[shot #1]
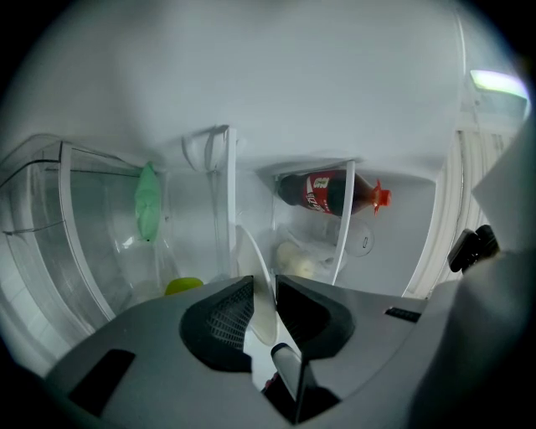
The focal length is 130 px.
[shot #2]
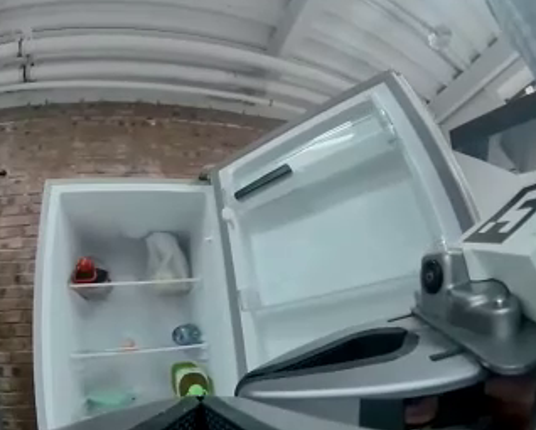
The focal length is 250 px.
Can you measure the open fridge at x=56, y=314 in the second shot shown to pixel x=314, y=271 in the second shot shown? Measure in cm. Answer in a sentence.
The distance separating the open fridge at x=56, y=314 in the second shot shown and pixel x=314, y=271 in the second shot shown is roughly 58.9cm.

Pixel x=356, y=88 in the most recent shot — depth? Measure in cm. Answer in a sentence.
Pixel x=356, y=88 in the most recent shot appears at a camera distance of 53.6cm.

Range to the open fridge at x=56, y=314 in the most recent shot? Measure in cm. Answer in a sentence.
Looking through the camera, the open fridge at x=56, y=314 in the most recent shot is about 42.6cm away.

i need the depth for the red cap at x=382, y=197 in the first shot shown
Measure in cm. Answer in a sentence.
The red cap at x=382, y=197 in the first shot shown appears at a camera distance of 17.5cm.

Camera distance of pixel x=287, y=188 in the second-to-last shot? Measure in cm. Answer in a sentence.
From where the picture was taken, pixel x=287, y=188 in the second-to-last shot is about 37.2cm away.

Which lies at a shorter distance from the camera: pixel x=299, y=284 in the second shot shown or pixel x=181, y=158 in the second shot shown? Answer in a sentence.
Between pixel x=181, y=158 in the second shot shown and pixel x=299, y=284 in the second shot shown, the nearer to the camera turns out to be pixel x=299, y=284 in the second shot shown.

